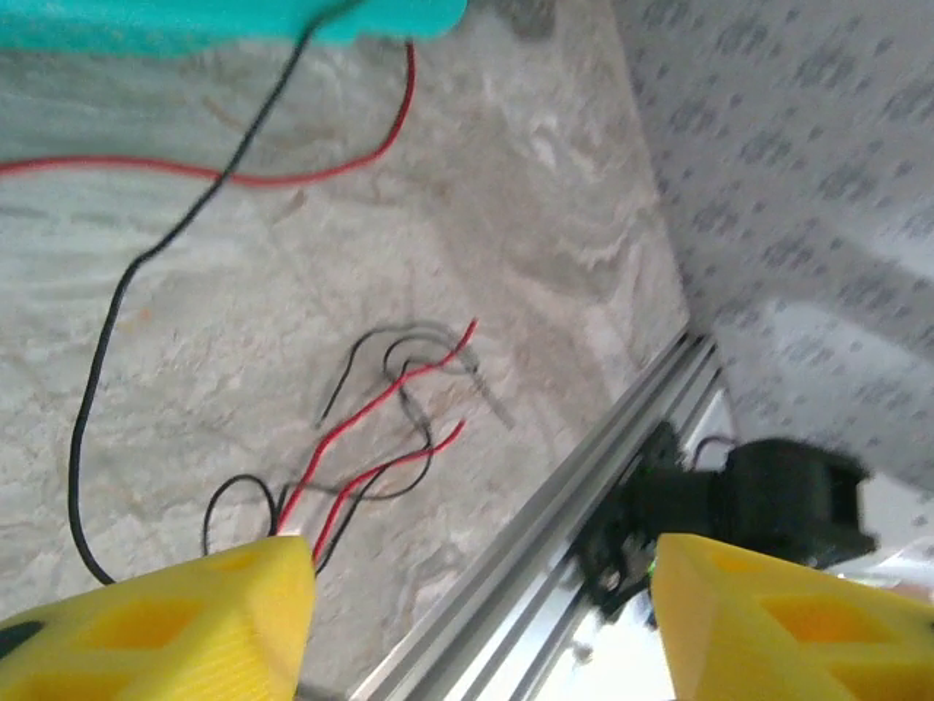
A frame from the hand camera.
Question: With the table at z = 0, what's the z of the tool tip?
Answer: 13.9 centimetres.

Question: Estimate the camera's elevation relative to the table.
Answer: 20.0 centimetres.

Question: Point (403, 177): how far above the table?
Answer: 0.0 centimetres.

